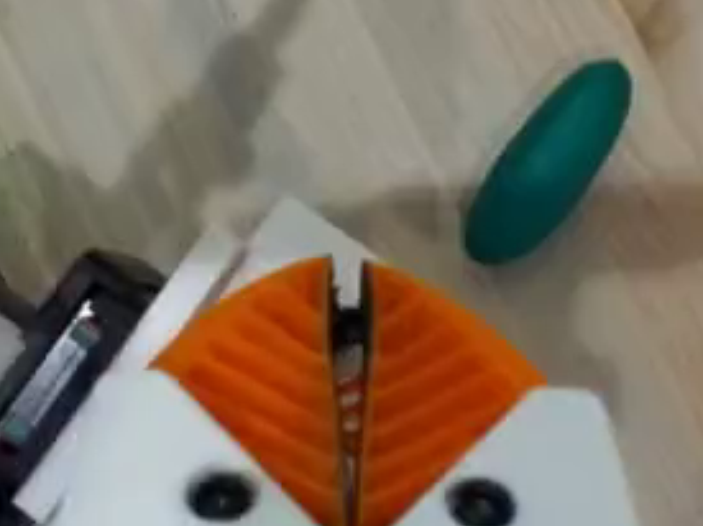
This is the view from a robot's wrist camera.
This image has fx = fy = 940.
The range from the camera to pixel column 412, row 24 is 37.4 cm.
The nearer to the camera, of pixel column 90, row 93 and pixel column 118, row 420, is pixel column 118, row 420.
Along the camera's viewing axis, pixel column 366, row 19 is 37.6 cm out.
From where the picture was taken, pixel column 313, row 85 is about 37.9 cm away.
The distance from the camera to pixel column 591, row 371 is 37.3 cm.
